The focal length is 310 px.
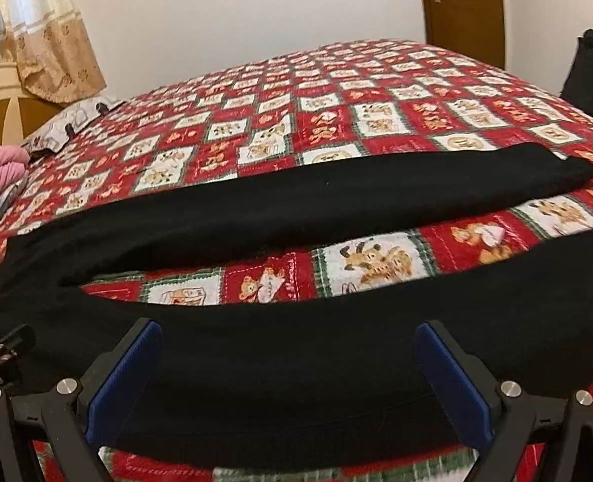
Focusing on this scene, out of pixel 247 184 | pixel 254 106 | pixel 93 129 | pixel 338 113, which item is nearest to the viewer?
pixel 247 184

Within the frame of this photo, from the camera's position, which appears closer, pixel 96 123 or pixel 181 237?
pixel 181 237

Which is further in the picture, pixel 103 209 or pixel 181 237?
pixel 103 209

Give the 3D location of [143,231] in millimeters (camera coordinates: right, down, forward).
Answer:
(-173, -10, 317)

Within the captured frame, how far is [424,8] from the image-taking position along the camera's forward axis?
1777mm

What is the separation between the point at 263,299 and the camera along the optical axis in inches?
9.22

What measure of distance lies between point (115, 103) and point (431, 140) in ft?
4.686

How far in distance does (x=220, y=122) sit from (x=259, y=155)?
0.229m

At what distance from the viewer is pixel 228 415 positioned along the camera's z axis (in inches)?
6.49

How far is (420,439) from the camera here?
13.7 cm

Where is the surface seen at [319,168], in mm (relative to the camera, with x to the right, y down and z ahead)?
(28, -84, 352)

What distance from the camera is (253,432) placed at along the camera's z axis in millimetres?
158

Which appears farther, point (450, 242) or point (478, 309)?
point (450, 242)

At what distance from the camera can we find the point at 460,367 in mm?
78

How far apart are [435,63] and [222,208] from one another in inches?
31.38

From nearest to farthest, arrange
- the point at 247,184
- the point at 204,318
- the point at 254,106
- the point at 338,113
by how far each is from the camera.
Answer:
the point at 204,318, the point at 247,184, the point at 338,113, the point at 254,106

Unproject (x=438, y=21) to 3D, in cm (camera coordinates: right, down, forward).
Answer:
(117.4, -175.7, 181.3)

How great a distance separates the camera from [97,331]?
0.225 meters

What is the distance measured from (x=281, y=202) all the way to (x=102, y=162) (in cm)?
52.1

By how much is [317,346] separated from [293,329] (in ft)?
0.072

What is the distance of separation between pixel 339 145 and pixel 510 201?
0.796 feet

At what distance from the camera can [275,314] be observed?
211 mm

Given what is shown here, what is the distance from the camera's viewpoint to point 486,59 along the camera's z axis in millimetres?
2004
